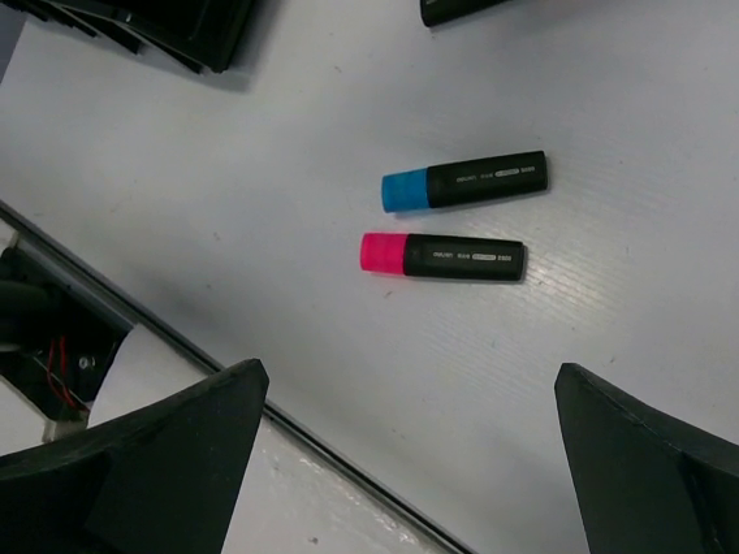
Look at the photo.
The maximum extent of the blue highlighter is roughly 4.1 inches.
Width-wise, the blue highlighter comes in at 1.0 inches.
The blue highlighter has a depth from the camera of 12.2 inches.
